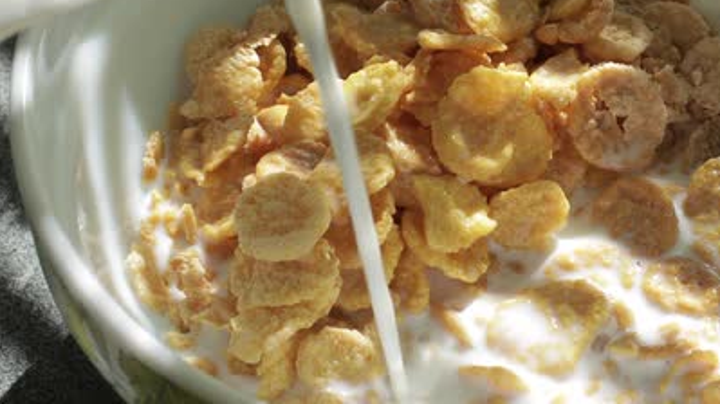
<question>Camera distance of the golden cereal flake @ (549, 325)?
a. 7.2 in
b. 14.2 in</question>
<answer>b</answer>
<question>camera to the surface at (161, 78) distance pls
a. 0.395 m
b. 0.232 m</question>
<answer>a</answer>
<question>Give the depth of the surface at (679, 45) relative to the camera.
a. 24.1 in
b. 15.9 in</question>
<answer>b</answer>
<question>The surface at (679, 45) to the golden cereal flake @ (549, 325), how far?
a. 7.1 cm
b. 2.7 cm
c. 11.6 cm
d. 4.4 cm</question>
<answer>a</answer>
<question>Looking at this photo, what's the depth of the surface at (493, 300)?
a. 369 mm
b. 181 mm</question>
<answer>a</answer>
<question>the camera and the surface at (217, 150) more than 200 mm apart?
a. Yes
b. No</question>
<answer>a</answer>
